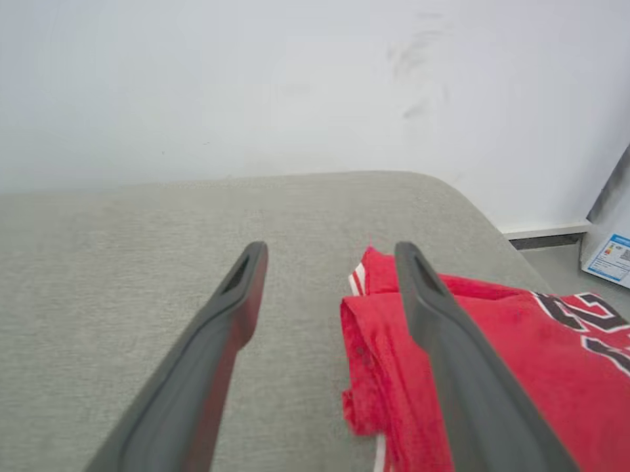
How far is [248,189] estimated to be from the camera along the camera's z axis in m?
0.367

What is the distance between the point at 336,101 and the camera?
1.769 ft

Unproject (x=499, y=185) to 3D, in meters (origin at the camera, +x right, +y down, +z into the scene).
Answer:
(0.428, -0.119, 0.718)

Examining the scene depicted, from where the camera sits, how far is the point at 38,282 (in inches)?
9.38

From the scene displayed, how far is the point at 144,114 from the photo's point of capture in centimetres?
49.8

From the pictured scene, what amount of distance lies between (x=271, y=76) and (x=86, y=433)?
1.603ft

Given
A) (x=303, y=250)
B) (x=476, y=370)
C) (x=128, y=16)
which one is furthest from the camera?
(x=128, y=16)

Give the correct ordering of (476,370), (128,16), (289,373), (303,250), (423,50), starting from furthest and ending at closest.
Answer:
(423,50)
(128,16)
(303,250)
(289,373)
(476,370)

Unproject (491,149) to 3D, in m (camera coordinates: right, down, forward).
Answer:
(0.372, -0.183, 0.654)

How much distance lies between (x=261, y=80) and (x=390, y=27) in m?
0.217

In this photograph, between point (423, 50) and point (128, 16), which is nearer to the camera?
point (128, 16)

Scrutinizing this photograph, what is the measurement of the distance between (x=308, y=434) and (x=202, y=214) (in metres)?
0.223

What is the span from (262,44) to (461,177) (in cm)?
47.7

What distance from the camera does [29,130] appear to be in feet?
1.581

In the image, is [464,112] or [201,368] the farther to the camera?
[464,112]

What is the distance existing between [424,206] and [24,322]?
367 millimetres

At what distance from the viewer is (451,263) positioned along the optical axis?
0.933 feet

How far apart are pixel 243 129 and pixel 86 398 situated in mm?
454

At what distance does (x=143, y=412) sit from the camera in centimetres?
5.9

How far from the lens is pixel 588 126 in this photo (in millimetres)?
658

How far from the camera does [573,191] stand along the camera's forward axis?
2.531 feet

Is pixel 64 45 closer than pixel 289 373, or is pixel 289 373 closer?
pixel 289 373

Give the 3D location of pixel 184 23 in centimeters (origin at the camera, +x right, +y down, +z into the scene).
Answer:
(-18.0, -29.5, 43.5)
